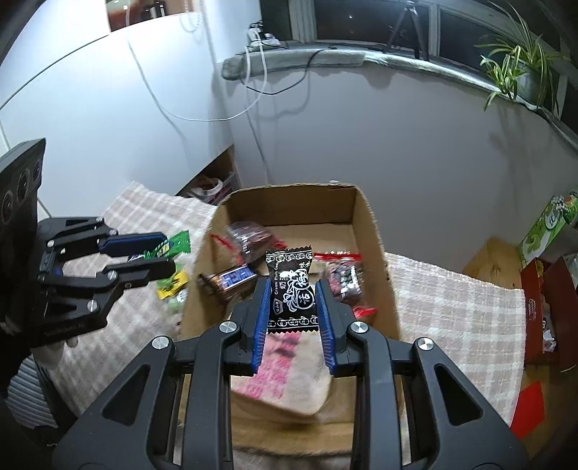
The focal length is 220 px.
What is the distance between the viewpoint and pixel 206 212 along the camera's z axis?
1.119 feet

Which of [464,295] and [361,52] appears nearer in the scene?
[464,295]

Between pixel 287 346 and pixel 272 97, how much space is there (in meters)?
0.62

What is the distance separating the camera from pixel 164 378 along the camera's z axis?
4.9 centimetres

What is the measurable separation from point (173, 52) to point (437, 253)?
1.05 metres

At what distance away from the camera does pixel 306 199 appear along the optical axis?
0.884 ft

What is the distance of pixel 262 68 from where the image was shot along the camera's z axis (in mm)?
492

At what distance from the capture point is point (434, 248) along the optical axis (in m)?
0.67

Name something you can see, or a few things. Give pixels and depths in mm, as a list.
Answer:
- black-and-white snack packet (292, 291): 116 mm
- brown bar (231, 280): 205 mm
- box (372, 231): 212 mm

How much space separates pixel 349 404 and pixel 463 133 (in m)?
0.58

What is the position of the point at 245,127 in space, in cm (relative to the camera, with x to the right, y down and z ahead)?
(-15.0, -33.8, 68.7)

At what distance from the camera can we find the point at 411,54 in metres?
0.40

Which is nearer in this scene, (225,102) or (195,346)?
(195,346)

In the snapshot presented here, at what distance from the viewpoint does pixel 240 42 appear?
1.856 ft

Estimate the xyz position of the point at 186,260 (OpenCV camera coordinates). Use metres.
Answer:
(-0.144, 0.044, 0.282)

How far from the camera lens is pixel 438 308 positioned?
0.20 meters

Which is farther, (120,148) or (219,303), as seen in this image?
(120,148)

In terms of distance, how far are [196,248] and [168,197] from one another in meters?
0.15
